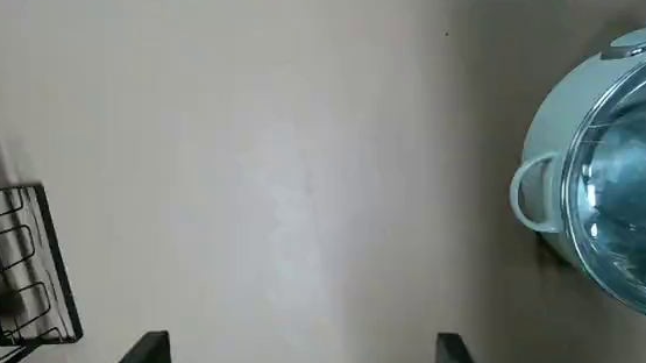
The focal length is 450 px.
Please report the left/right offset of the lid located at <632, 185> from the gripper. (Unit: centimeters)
right by 30.2 cm
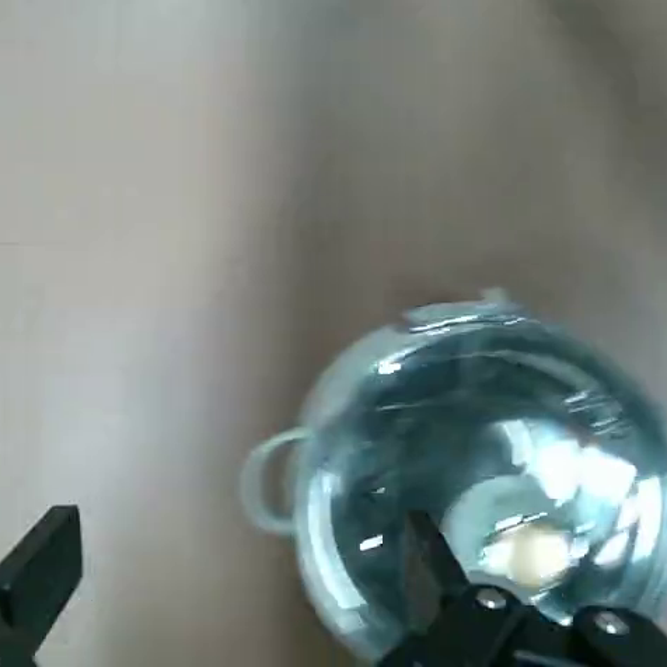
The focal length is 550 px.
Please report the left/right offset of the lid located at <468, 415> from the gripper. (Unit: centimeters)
right by 13.4 cm
